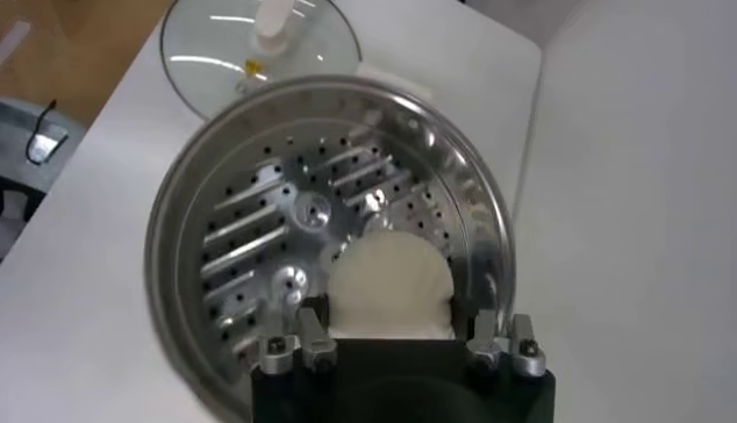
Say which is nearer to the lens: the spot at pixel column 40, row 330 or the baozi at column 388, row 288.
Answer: the baozi at column 388, row 288
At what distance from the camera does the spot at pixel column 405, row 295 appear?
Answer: 21.6 cm
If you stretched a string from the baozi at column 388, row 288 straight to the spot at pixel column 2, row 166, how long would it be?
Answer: 115.7 cm
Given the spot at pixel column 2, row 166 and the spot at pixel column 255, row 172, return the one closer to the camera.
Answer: the spot at pixel column 255, row 172
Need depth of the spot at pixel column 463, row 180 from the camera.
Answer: 36.5 cm
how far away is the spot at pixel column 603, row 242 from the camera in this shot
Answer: 39.2 cm
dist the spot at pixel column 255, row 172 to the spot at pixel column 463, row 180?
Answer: 19.9 cm
